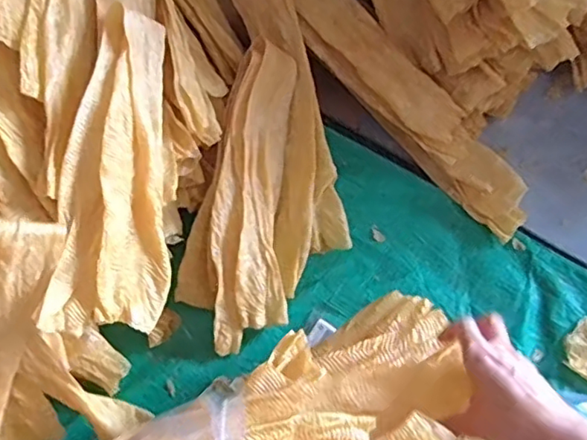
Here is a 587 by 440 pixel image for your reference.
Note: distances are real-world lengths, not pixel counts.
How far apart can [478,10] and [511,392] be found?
0.435m

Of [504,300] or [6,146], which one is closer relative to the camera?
[6,146]

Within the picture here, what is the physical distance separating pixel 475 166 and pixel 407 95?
4.92 inches

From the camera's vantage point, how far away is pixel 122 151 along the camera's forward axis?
548 millimetres

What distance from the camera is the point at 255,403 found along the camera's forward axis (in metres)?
0.513

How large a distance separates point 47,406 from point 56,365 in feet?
0.183

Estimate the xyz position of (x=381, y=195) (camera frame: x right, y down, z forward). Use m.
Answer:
(0.111, -0.032, 0.739)

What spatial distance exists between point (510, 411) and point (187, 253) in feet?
1.260

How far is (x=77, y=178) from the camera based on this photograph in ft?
1.763

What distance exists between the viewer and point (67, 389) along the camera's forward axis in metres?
0.567

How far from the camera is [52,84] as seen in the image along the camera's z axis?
548 mm

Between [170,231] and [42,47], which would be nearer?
[42,47]

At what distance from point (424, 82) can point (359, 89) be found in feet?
0.262

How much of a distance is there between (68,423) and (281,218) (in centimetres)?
33.0

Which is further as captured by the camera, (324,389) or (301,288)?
(301,288)

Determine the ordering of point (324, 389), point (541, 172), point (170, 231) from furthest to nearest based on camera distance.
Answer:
point (541, 172) > point (170, 231) > point (324, 389)

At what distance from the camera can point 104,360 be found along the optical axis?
0.652 meters

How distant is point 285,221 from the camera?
0.689 m

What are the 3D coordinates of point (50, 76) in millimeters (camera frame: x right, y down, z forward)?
(-233, -138, 548)

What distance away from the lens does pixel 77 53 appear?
1.852 ft

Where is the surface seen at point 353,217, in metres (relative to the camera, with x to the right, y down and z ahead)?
(0.074, -0.004, 0.733)

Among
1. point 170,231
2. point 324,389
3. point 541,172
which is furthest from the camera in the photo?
point 541,172

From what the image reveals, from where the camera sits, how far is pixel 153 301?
55.7cm
